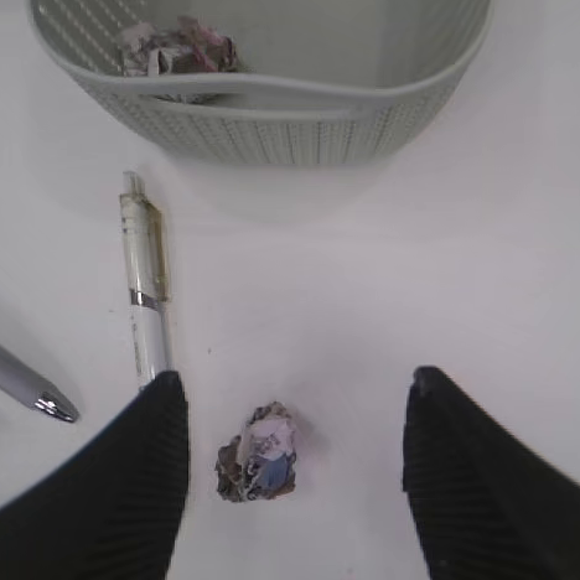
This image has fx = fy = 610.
(1) Needed: the hand-frame displacement taking the fingertips to the basket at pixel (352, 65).
(a) 0.031 meters to the right; 0.038 meters down; 0.194 meters forward
(b) 0.031 meters to the left; 0.038 meters down; 0.194 meters forward
(c) 0.031 meters to the left; 0.038 meters up; 0.194 meters forward
(d) 0.031 meters to the right; 0.038 meters up; 0.194 meters forward
Solution: d
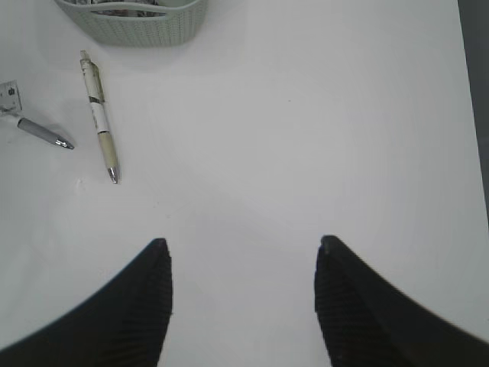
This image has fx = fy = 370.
(2) Needed: the hand-frame displacement taking the fingertips to the basket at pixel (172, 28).
(a) 0.064 meters to the right; 0.045 meters down; 0.302 meters forward
(b) 0.064 meters to the left; 0.045 meters up; 0.302 meters forward
(c) 0.064 meters to the left; 0.045 meters down; 0.302 meters forward
(d) 0.064 meters to the right; 0.045 meters up; 0.302 meters forward
Solution: b
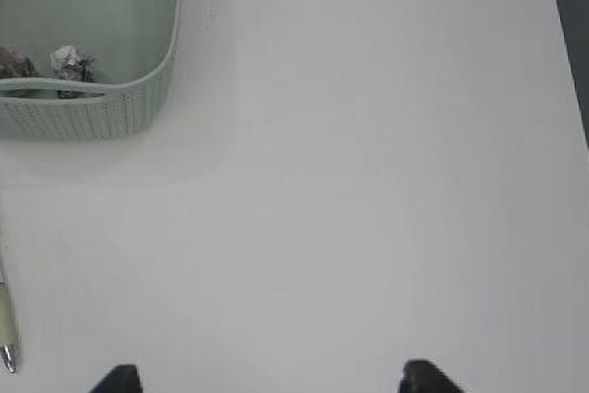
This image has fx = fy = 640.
(3) Needed: the hand-frame displacement taking the fingertips to the basket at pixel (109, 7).
(a) 0.109 meters to the right; 0.035 meters up; 0.409 meters forward
(b) 0.109 meters to the right; 0.035 meters down; 0.409 meters forward
(c) 0.109 meters to the left; 0.035 meters up; 0.409 meters forward
(d) 0.109 meters to the left; 0.035 meters down; 0.409 meters forward
Solution: c
